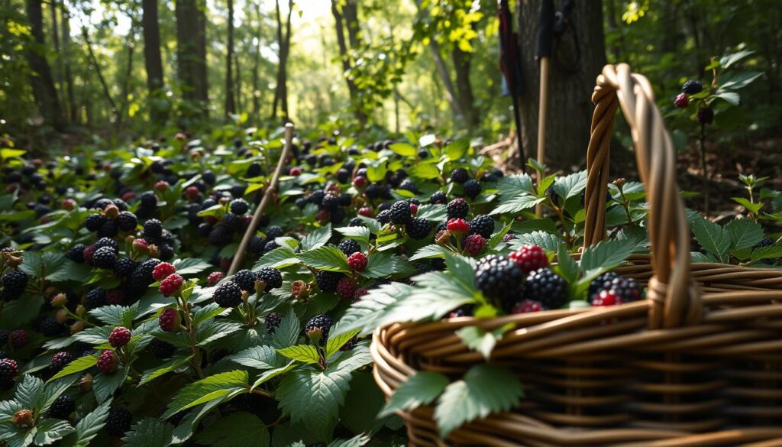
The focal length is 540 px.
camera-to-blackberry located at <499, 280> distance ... 325 millimeters.
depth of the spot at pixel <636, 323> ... 283 millimeters.
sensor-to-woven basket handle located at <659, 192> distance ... 287 millimeters.
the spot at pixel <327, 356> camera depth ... 451 millimeters.
